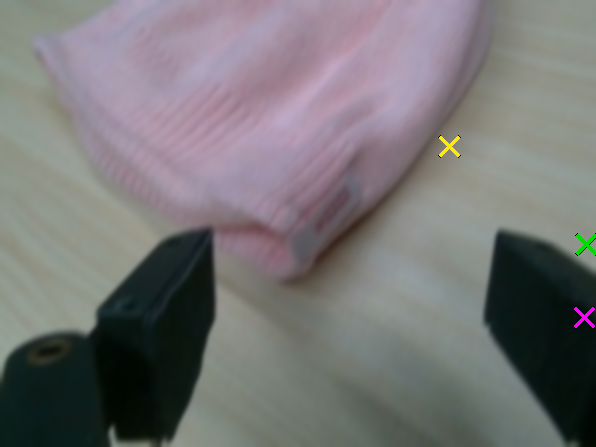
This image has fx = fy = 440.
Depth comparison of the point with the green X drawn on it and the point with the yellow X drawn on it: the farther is the point with the yellow X drawn on it.
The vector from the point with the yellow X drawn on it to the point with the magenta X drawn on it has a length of 12 cm.
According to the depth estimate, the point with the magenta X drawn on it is 7 cm from the camera.
